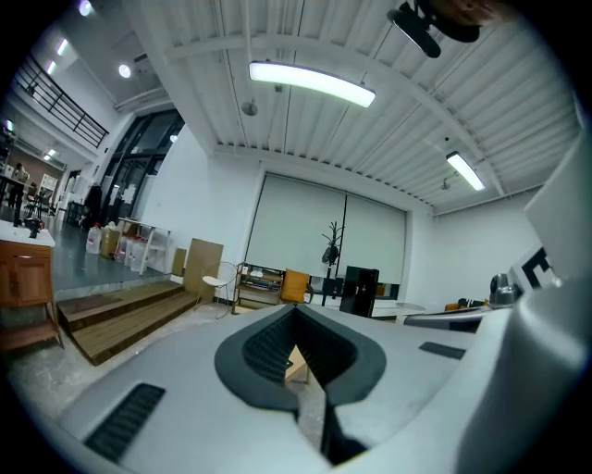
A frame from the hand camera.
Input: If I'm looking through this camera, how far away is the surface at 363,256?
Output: Roughly 2.75 m.
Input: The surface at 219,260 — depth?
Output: The depth is 2.18 m.
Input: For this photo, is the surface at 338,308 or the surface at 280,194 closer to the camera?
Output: It's the surface at 338,308.
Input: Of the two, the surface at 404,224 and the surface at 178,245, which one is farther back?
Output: The surface at 404,224, by depth.
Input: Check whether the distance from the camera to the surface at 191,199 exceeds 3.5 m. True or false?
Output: false
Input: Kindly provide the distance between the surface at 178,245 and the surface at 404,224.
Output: About 5.06 m.
